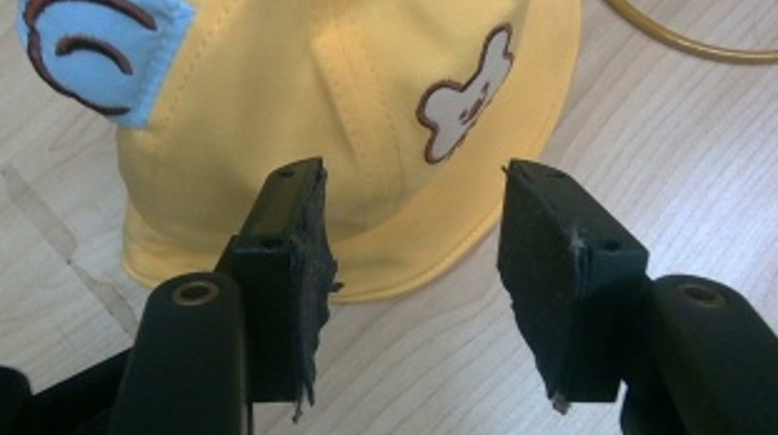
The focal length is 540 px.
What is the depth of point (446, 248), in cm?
22.4
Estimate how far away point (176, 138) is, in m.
0.148
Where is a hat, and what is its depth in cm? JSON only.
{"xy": [361, 76], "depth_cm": 15.1}
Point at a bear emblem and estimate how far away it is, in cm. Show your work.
Pixel: (466, 96)
Endpoints: (430, 134), (509, 25)
Size in pixels = sqrt((509 - 430)^2 + (134 - 25)^2) = 135 px
True size ≈ 4.0 cm
Depth = focal length * true size / size in pixels = 540 * 4.0 / 135 = 16.0 cm
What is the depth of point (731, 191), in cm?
23.1
